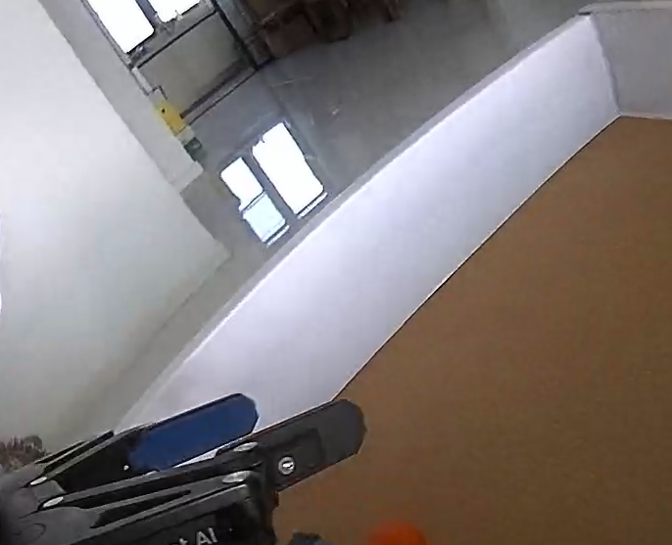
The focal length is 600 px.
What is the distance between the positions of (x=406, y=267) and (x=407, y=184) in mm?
51

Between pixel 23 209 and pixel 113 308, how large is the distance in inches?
18.47

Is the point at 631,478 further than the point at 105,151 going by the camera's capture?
No

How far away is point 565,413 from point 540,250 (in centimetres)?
12.8

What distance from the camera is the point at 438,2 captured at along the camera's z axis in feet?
12.635

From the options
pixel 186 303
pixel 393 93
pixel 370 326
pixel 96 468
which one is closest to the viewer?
pixel 96 468

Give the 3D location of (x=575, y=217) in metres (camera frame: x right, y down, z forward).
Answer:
(0.151, -0.038, 0.364)

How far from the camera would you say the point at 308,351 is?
34.1 cm

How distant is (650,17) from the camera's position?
1.148 ft

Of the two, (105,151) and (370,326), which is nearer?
(370,326)

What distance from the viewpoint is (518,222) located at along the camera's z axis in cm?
39.2

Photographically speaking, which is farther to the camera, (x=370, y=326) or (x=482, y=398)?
(x=370, y=326)

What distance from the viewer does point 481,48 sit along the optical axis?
2.633 meters

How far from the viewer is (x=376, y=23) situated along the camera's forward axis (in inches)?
164.46

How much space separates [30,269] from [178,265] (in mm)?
524

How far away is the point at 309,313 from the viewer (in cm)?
33.9

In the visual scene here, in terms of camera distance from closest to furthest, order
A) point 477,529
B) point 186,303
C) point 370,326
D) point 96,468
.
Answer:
point 96,468 < point 477,529 < point 370,326 < point 186,303

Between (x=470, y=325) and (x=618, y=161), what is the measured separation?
0.555 ft

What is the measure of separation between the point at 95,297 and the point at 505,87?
180.1 centimetres

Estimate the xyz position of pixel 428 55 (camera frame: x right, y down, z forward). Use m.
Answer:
(0.409, -1.117, 2.925)

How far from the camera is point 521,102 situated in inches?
15.21

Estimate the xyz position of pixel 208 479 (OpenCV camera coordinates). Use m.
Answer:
(-0.034, 0.049, 0.142)

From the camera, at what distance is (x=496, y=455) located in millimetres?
264
